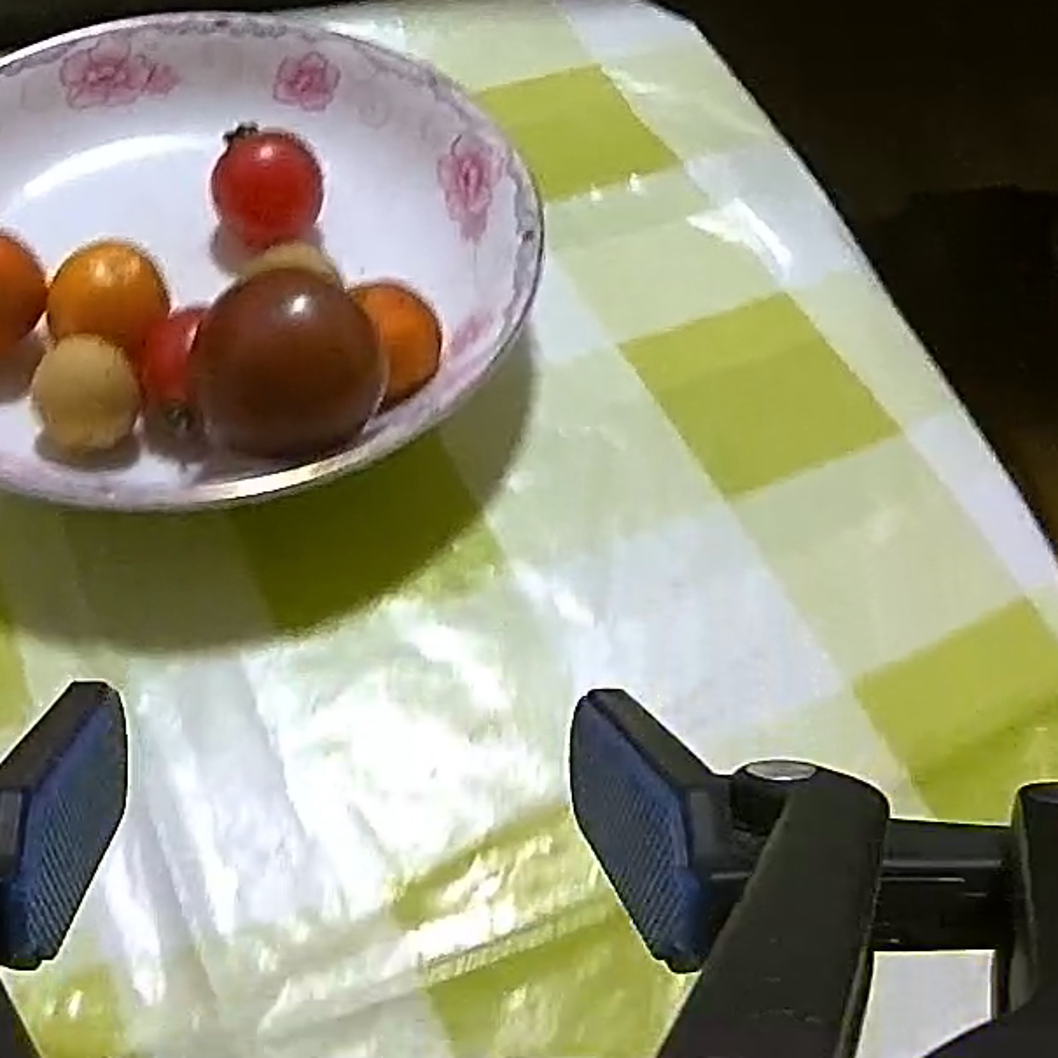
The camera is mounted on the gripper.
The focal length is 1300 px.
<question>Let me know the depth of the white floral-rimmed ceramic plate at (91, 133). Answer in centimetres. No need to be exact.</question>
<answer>around 36 centimetres</answer>
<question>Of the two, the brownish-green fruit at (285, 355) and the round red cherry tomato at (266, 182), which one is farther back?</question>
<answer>the round red cherry tomato</answer>
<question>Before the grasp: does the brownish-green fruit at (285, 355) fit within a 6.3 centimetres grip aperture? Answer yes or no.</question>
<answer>yes</answer>
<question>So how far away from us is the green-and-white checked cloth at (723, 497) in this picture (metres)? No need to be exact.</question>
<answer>around 0.30 metres</answer>
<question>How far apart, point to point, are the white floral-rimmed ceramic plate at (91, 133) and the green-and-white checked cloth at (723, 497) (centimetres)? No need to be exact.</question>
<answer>around 20 centimetres</answer>
